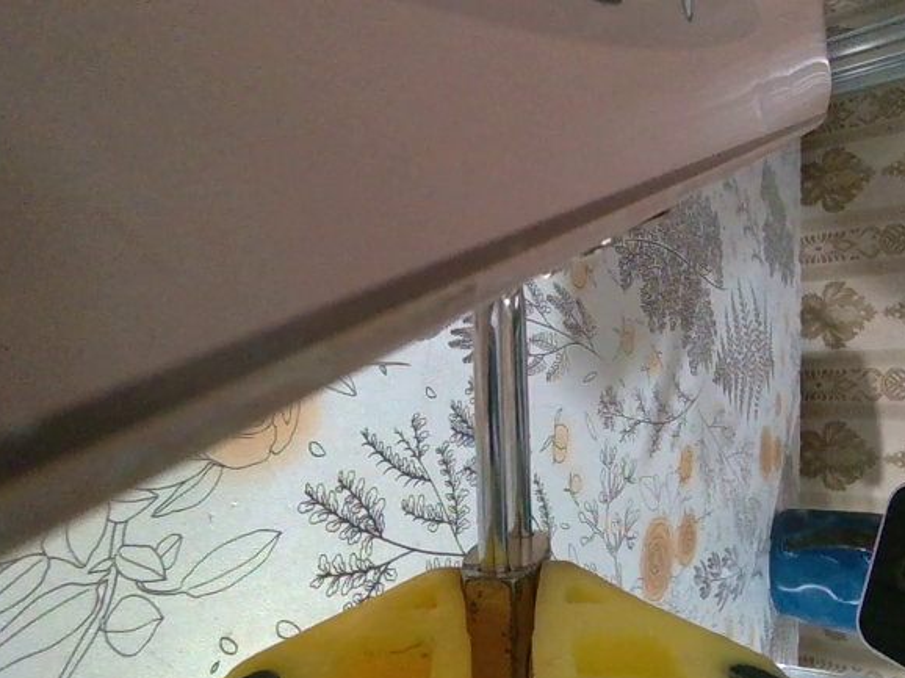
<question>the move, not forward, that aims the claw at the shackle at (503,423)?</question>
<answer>left: 0.0cm, then up: 2.9cm</answer>
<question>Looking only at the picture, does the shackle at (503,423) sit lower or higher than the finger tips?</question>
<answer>higher</answer>
